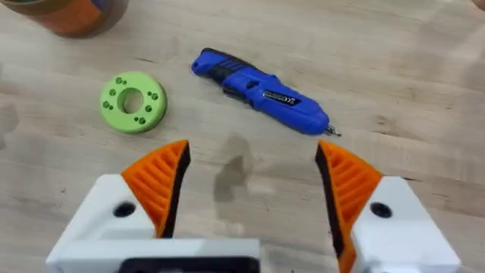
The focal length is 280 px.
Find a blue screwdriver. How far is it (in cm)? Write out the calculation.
Position in the image: (261, 92)
Endpoints: (258, 111), (276, 77)
Span in the image = √((276 - 258)² + (111 - 77)²) = 38 px
Physical span ≈ 5.1 cm
Depth = focal length × physical span / span in the image = 280 × 5.1 / 38 = 37.6 cm
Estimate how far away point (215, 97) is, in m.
0.402
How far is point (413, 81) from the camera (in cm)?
40.5
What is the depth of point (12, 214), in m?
0.405
